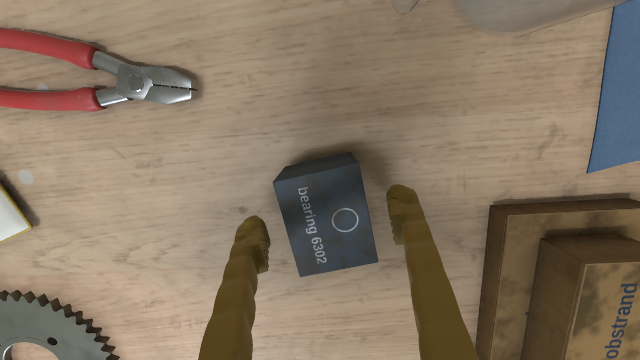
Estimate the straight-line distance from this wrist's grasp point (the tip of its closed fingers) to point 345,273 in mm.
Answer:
85

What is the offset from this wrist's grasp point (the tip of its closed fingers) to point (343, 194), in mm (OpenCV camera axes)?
(10, -16, -14)

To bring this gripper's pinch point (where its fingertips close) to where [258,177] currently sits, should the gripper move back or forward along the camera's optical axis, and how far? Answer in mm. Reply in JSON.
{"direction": "forward", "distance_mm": 37}

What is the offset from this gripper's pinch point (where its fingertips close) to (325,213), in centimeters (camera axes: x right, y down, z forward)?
(-0.1, -0.4, -1.0)

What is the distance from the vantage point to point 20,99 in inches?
7.22

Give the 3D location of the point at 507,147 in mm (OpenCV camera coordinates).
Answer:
(148, -26, 198)

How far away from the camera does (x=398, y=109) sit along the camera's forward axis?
0.19 meters

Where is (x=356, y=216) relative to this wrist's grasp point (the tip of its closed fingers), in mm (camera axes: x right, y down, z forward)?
(19, -2, -10)

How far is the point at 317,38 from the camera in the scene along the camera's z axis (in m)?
0.18

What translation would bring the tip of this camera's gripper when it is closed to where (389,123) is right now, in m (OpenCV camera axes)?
(0.049, -0.069, 0.024)

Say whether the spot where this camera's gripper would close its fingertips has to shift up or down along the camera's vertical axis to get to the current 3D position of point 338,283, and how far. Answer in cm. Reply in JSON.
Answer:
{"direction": "down", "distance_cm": 7.0}

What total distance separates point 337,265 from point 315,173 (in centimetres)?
6.5

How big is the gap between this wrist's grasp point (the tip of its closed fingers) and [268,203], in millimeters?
64

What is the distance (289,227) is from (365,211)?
50 millimetres

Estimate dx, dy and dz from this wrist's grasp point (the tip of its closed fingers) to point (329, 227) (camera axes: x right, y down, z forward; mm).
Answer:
(2, 5, -8)

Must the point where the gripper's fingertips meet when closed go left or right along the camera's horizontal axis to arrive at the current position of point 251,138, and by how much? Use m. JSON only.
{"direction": "left", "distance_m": 0.059}

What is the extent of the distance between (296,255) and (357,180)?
0.214 feet

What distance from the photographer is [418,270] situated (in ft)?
0.29

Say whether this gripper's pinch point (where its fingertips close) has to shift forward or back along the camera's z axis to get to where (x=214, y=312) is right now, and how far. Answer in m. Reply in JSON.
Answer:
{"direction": "back", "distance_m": 0.079}

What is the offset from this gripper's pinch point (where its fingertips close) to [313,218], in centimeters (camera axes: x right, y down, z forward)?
(-0.9, -0.1, -0.9)
